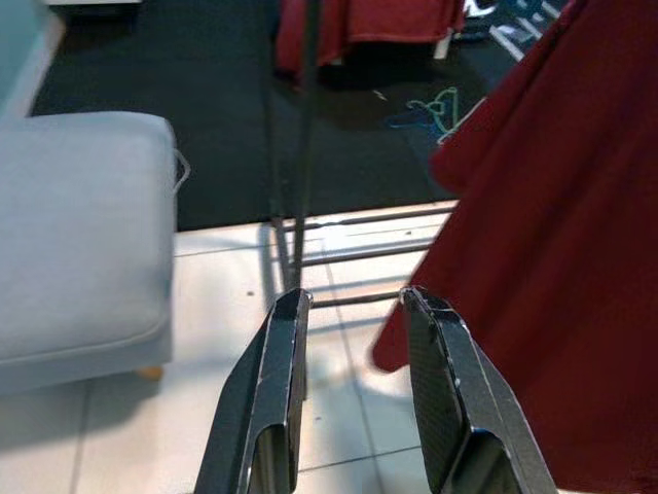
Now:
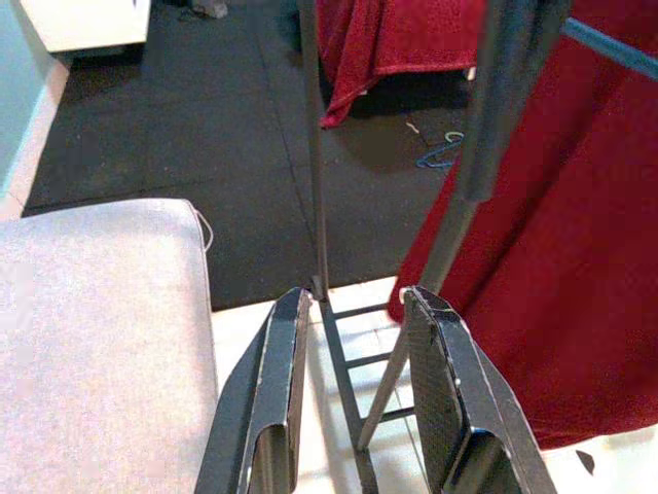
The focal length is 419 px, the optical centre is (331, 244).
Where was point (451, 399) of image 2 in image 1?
on the gripper
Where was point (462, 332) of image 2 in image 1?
on the gripper
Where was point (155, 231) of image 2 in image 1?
[133, 131]
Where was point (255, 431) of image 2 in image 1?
on the gripper
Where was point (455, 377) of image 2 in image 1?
on the gripper
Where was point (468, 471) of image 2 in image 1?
on the gripper
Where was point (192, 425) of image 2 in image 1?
[151, 262]
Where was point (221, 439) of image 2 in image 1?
on the gripper
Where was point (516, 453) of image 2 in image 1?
on the gripper
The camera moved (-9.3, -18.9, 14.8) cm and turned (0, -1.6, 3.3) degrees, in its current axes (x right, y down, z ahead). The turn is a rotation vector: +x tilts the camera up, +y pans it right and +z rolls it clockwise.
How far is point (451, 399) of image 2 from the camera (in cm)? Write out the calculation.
In image 1: it moves with the camera, so can't triangulate
Depth ≈ 7.6 cm
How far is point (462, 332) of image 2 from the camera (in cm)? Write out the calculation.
In image 1: it moves with the camera, so can't triangulate
Depth ≈ 8.6 cm
